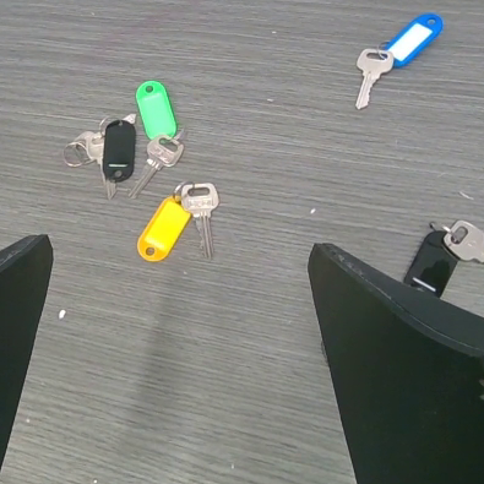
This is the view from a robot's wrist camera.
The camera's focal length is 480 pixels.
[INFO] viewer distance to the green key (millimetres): 344
